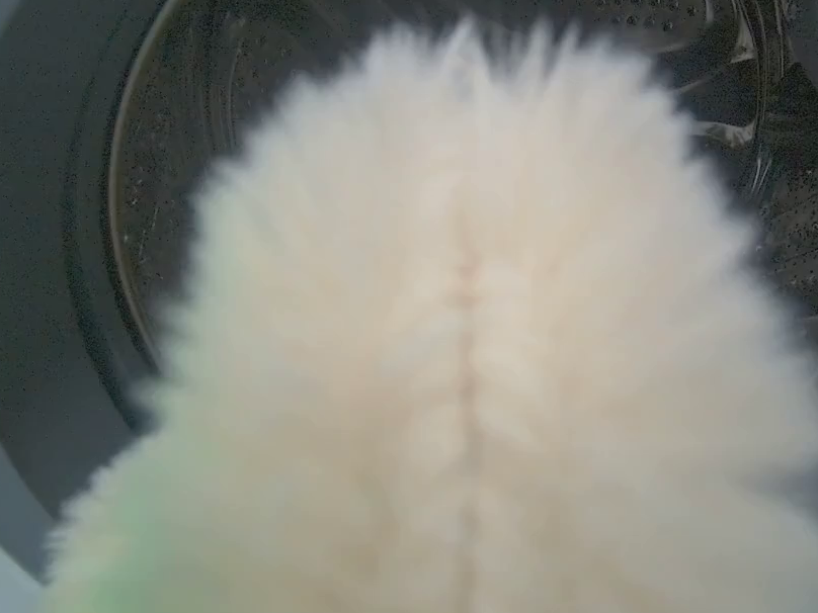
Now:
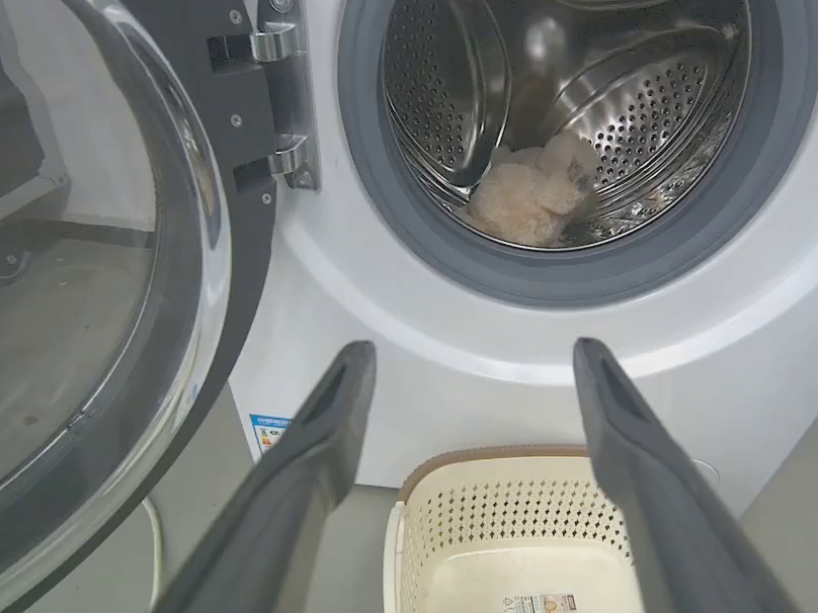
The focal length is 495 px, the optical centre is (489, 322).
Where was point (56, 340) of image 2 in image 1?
out of view
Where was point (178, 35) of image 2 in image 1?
out of view
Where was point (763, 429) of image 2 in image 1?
out of view
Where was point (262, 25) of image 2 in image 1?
out of view
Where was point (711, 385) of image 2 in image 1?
out of view
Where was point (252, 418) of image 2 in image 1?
out of view
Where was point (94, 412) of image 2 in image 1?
out of view
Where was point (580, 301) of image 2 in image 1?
out of view
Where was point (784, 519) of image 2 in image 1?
out of view
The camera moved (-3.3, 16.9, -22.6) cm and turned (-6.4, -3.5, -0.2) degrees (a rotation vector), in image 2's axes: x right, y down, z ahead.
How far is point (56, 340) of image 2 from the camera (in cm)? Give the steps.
In image 1: out of view, so can't triangulate
Depth by eye ≈ 27.0 cm
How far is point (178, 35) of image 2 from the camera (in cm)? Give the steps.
In image 1: out of view, so can't triangulate
Depth by eye ≈ 25.2 cm
